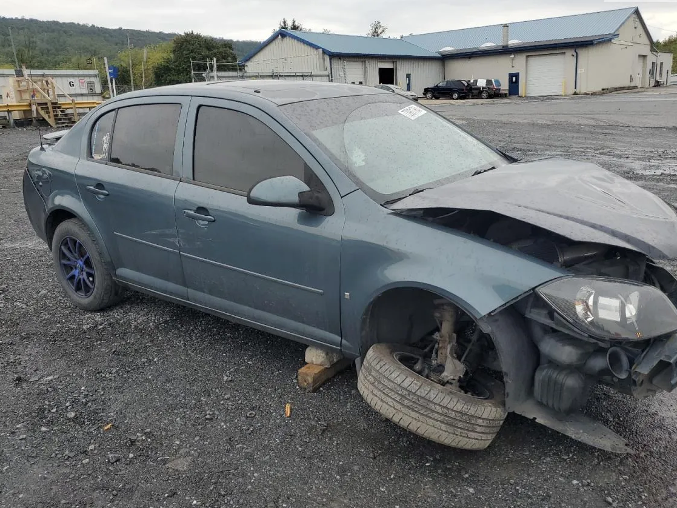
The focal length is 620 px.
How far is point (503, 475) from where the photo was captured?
2.78 metres

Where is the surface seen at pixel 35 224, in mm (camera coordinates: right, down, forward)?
(-2520, -244, 5231)

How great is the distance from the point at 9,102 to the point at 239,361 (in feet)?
91.1

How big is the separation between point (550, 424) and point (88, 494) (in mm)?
2094

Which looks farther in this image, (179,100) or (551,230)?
(179,100)

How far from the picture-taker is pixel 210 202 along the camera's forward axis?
3.68 meters

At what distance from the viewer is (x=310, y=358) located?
3.64 meters

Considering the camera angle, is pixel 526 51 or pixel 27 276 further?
pixel 526 51

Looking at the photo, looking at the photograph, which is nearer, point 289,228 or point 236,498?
point 236,498

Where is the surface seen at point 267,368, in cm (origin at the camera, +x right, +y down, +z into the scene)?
(-45, 72, 390)

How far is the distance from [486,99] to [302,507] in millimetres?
44996

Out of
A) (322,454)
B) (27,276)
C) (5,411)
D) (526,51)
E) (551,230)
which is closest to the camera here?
(551,230)

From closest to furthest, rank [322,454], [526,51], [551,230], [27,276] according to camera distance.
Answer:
[551,230] → [322,454] → [27,276] → [526,51]

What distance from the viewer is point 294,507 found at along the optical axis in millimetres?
2646

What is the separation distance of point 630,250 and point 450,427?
1118mm

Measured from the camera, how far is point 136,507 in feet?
8.82

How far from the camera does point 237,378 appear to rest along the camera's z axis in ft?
12.5

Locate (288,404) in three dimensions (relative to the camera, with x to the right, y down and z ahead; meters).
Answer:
(-0.28, 0.84, 3.47)

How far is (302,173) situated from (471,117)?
21.6 meters

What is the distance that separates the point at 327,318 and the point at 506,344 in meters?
1.01

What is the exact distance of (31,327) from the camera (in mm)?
4750

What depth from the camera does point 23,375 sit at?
3.98m

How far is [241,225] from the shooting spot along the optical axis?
11.6 feet
